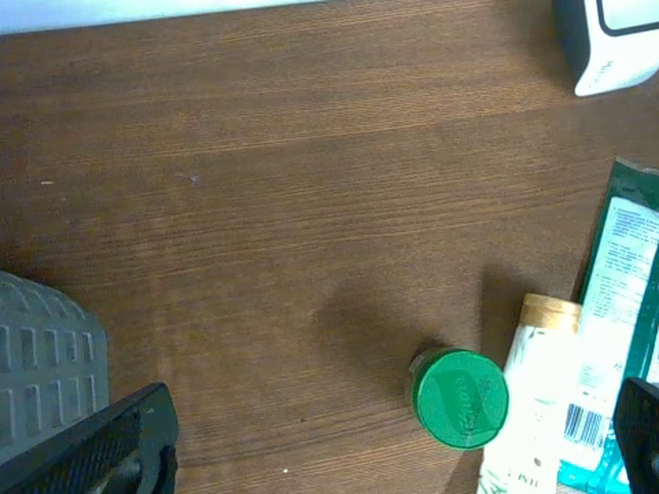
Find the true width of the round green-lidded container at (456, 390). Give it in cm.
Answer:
7 cm.
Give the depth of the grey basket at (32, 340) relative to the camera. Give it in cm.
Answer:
26 cm.
